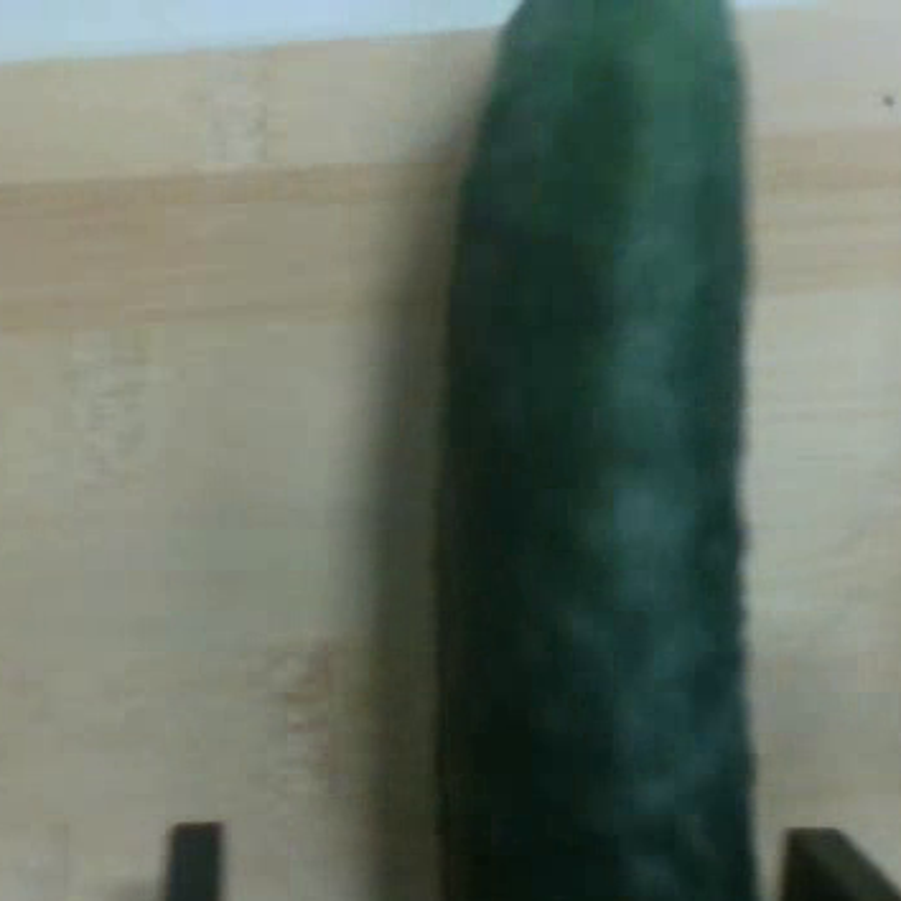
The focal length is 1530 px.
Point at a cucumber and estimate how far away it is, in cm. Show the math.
Pixel: (594, 736)
Endpoints: (438, 565), (738, 560)
Size in pixels = √((738 − 438)² + (565 − 560)²) = 300 px
Physical size ≈ 3.5 cm
Depth = focal length × physical size / size in pixels = 1530 × 3.5 / 300 = 17.9 cm
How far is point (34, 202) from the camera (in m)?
0.236
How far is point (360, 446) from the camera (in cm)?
22.7
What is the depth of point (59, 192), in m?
0.236
